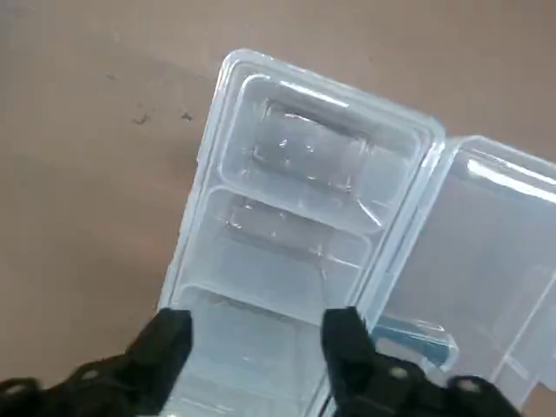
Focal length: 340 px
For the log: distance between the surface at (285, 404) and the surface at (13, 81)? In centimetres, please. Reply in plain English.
The vector from the surface at (285, 404) to the surface at (13, 81) has a length of 30.2 centimetres.
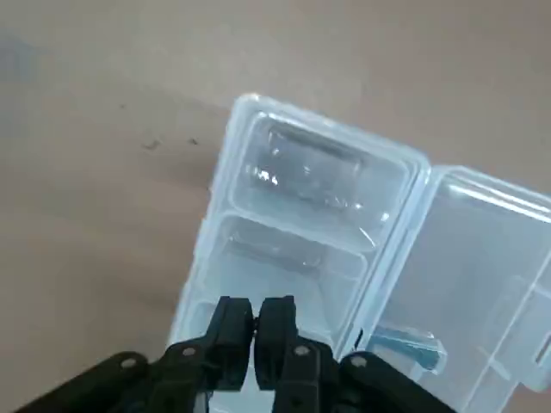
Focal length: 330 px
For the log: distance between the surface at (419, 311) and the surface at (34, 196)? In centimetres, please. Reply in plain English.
The vector from the surface at (419, 311) to the surface at (34, 196) has a length of 35.3 centimetres.
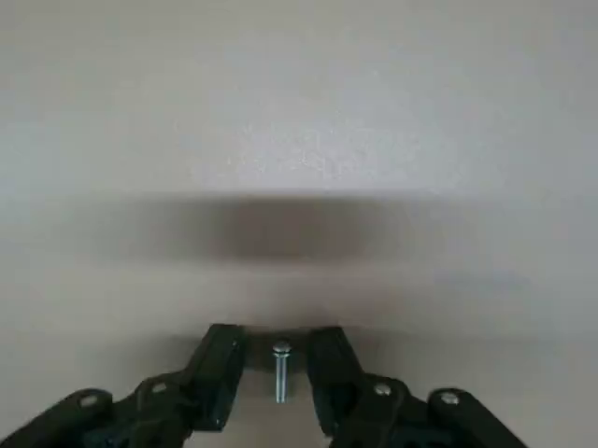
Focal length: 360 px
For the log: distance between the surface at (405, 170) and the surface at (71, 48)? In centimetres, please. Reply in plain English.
The vector from the surface at (405, 170) to the surface at (71, 48) has a length of 15.0 centimetres.
